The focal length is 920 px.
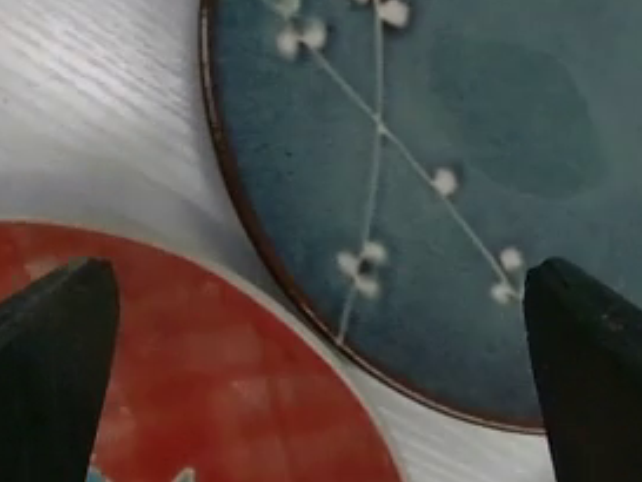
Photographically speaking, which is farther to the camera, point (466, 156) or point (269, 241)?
point (466, 156)

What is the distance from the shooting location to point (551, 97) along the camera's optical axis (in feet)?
0.861

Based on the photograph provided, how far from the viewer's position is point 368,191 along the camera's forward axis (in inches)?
9.88

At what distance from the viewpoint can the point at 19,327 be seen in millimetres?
114

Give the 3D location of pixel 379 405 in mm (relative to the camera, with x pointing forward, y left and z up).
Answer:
(262, -17, -46)

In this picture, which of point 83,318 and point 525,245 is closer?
point 83,318

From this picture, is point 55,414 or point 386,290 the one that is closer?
point 55,414

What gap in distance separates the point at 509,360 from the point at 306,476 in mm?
65

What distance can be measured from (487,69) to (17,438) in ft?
0.602

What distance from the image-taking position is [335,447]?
235 mm

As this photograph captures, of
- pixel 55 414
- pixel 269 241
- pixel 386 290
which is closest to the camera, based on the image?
pixel 55 414

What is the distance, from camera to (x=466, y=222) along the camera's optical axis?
0.854 feet

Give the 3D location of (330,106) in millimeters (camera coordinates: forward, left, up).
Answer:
(246, -3, 36)

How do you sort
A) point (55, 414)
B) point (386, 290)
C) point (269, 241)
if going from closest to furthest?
point (55, 414)
point (269, 241)
point (386, 290)

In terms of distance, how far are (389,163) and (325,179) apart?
0.068 ft

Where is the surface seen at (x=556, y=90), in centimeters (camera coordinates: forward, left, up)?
(26.2, -6.8, 4.4)

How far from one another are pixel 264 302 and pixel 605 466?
12.9 cm

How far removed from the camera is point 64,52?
23.6 cm

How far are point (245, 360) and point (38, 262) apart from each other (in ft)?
0.180

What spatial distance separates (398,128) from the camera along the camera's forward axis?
255 mm

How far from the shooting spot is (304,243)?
23.7 centimetres

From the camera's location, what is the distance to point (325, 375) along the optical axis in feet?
0.761

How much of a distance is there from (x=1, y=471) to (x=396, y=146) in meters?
0.166
